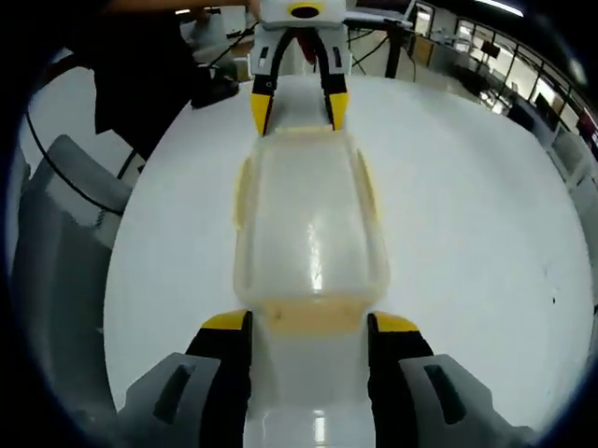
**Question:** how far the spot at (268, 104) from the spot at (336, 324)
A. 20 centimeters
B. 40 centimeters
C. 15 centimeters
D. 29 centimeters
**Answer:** A

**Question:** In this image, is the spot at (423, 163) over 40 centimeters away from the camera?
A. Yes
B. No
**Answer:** B

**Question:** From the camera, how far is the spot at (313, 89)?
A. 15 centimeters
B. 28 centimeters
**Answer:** B

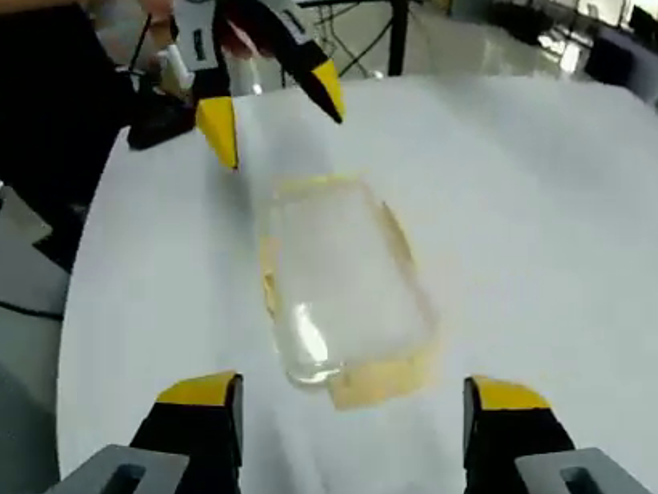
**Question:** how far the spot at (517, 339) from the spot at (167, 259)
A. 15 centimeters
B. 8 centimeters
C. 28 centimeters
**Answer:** C

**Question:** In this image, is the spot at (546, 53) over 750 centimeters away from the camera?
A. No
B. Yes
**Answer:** A

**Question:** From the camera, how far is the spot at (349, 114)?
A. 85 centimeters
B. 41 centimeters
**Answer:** B

